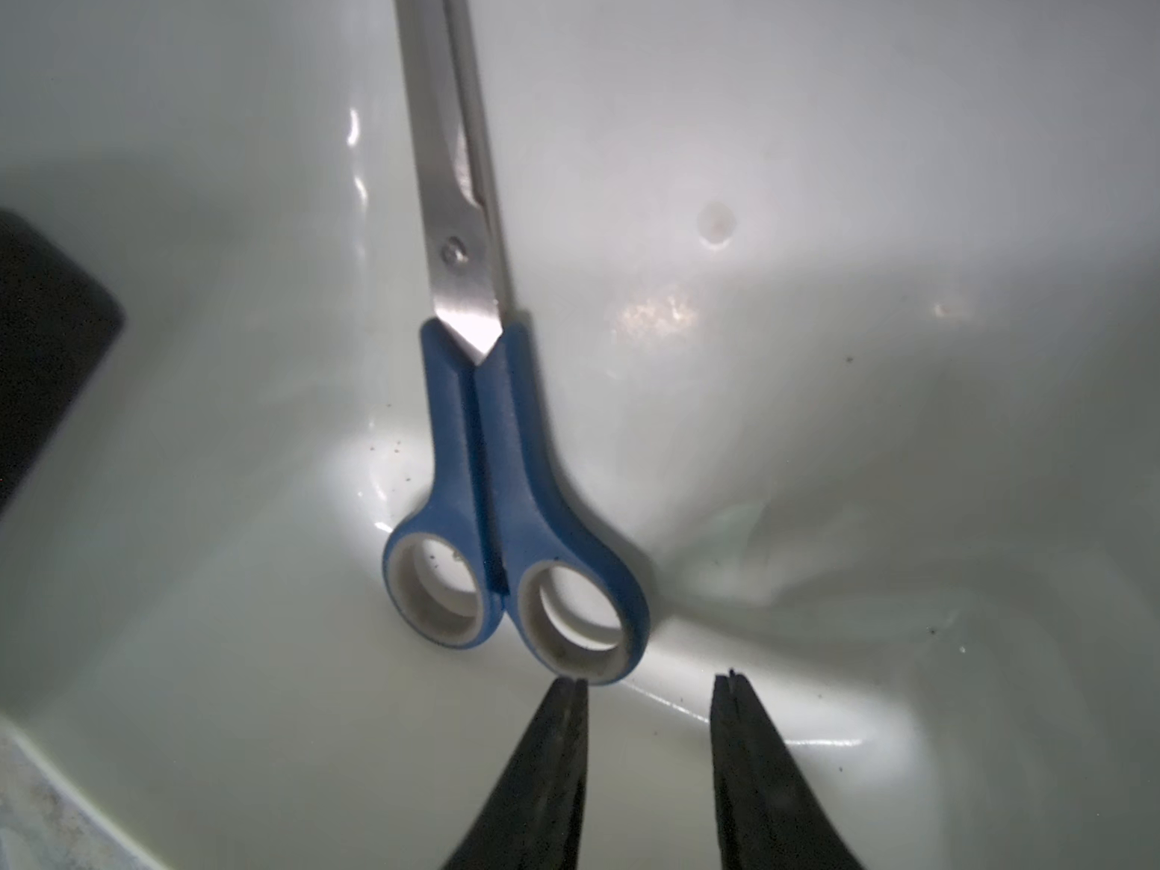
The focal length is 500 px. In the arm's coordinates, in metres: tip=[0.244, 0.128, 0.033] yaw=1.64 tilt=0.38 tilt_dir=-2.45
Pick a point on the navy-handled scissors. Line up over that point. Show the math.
Navy-handled scissors: at (475, 519)
Where the gripper would land: (667, 617)
Gap right in the picture ~ -0.041 m
Gap up in the picture ~ 0.025 m
Picture right, in the arm's axes = (cos(yaw), sin(yaw)) = (cos(1.64), sin(1.64)) = (-0.069, 0.998)
Picture up, in the arm's axes = (-sin(yaw), cos(yaw)) = (-0.998, -0.069)
Move = gap right * picture right + gap up * picture up = -0.041 * (-0.069, 0.998) + 0.025 * (-0.998, -0.069) = (-0.022, -0.043) m
New position = tip + move = (0.244, 0.128) + (-0.022, -0.043) = (0.222, 0.085) m
Distance to move = sqrt((-0.022)**2 + (-0.043)**2) = 0.048 m
Lined up before moving (within 0.02 m)? 0.048 >= 0.02, so no
